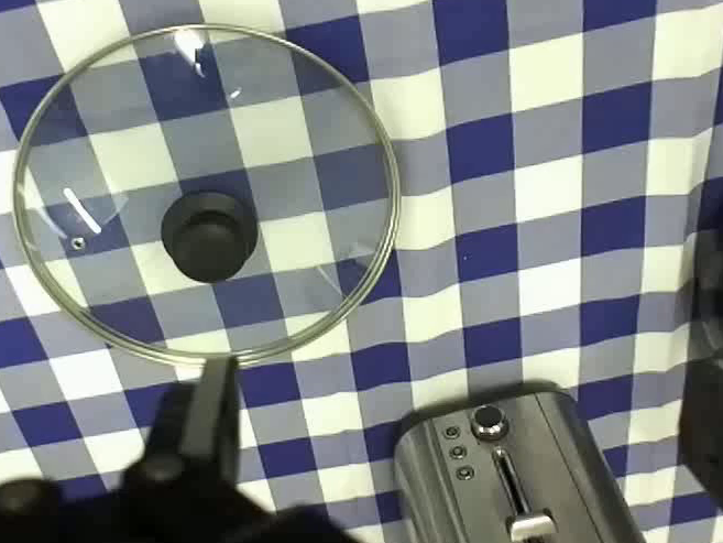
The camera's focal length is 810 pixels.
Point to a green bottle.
not in the image
